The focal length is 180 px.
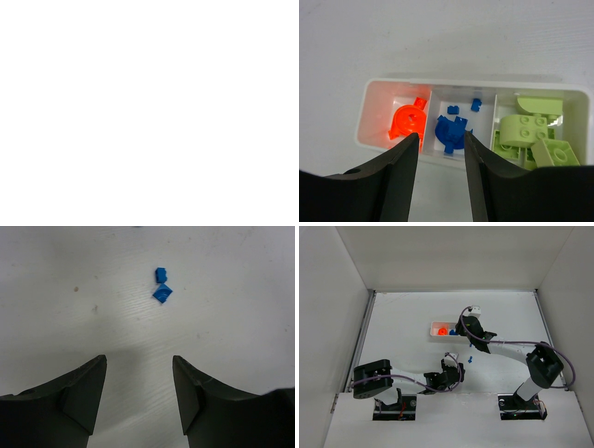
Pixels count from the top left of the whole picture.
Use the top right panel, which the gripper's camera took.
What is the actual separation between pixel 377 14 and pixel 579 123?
1.289 feet

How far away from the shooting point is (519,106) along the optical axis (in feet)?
0.697

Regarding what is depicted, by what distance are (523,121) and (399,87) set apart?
0.174 m

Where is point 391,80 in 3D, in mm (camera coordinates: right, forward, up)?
(-76, 249, 44)

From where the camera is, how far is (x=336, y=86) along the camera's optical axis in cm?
37.0

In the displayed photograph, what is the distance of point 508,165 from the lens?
7.9 centimetres

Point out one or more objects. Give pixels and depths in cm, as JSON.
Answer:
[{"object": "white tray", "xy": [483, 83], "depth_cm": 20.4}]

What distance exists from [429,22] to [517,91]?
21.2cm

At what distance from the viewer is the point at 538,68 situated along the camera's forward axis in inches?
9.68

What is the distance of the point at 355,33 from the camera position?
379mm

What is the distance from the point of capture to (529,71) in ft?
0.817

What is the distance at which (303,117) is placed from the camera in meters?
0.387

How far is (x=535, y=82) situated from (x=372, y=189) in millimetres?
245

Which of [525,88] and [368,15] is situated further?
[368,15]

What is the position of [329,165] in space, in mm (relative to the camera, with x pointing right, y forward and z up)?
(-222, 340, -99)

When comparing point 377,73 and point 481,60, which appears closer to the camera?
point 481,60

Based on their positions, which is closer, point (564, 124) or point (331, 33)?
point (564, 124)

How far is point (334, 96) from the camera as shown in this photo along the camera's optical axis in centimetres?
36.7
